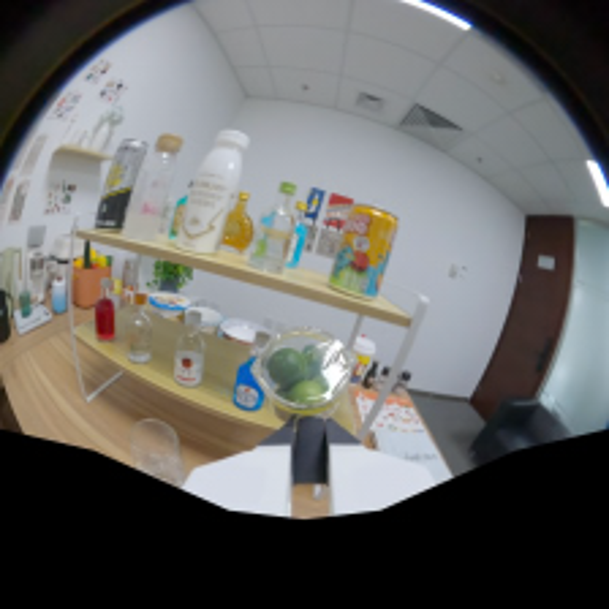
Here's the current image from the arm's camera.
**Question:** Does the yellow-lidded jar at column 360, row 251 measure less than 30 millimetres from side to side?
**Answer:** no

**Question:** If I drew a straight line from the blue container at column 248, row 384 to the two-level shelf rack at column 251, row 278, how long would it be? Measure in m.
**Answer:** about 0.12 metres

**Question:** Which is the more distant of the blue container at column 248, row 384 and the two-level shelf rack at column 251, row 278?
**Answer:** the blue container

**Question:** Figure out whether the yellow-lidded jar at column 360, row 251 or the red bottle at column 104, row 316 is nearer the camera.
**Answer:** the yellow-lidded jar

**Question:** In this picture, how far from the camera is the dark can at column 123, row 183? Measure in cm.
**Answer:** about 22 centimetres

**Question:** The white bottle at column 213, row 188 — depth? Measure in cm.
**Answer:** about 21 centimetres

